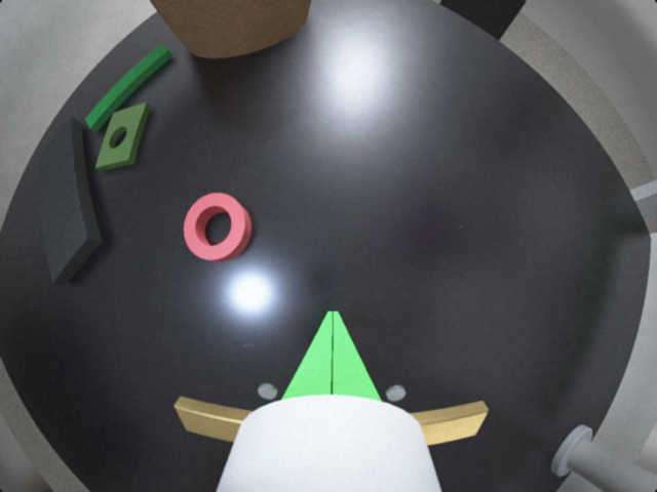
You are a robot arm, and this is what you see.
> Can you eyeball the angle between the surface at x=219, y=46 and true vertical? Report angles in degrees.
10 degrees
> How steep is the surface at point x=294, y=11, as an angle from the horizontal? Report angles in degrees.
81 degrees
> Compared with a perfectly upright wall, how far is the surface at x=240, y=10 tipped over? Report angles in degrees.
7 degrees
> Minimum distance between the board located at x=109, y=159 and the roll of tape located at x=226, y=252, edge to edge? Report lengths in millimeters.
114 mm
